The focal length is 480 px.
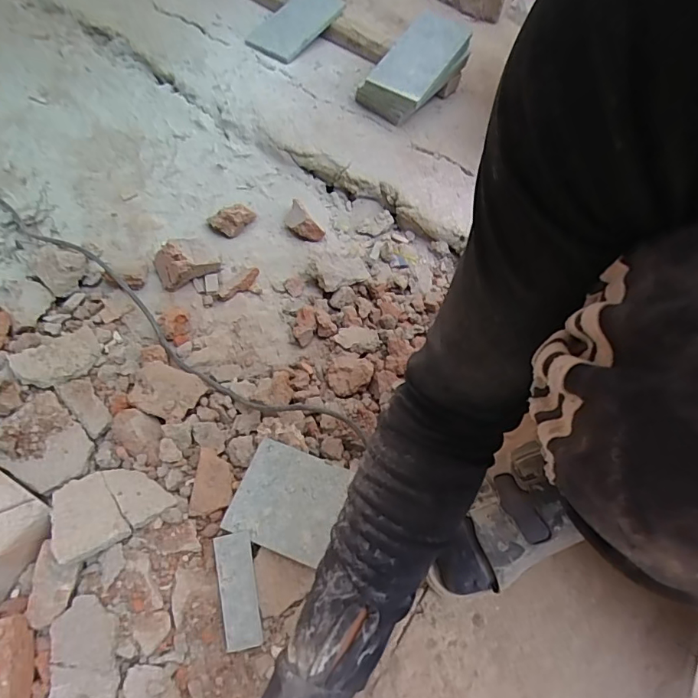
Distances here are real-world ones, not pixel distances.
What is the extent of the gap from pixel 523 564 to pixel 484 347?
269mm

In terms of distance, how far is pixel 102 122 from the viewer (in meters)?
0.81

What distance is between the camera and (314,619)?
0.956ft

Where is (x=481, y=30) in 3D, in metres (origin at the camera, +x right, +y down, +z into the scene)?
(0.298, -0.713, 1.067)

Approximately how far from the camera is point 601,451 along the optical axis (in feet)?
0.49

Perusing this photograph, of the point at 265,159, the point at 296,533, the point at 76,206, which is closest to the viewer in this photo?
the point at 296,533

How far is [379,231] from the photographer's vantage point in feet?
2.55

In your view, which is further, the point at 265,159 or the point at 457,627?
the point at 265,159

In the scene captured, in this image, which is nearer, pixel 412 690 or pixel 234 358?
pixel 412 690

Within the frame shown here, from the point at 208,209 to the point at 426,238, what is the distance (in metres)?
0.35

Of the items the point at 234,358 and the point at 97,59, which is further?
the point at 97,59

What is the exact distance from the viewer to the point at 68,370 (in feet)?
1.89

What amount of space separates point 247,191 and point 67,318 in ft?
1.12

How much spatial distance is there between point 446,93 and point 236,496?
0.82m

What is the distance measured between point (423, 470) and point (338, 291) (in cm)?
39.7

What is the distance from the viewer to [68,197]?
28.66 inches

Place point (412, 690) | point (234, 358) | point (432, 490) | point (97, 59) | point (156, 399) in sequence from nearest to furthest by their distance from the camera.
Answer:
point (432, 490), point (412, 690), point (156, 399), point (234, 358), point (97, 59)

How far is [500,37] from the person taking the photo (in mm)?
1119

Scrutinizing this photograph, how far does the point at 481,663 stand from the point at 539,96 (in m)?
0.44

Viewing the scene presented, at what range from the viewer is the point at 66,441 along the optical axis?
1.713 ft

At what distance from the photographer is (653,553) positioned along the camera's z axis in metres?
0.13

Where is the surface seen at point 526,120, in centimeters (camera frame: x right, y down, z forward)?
(6.7, -8.6, 18.0)

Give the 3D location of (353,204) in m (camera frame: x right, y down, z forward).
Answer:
(0.008, -0.243, 0.803)
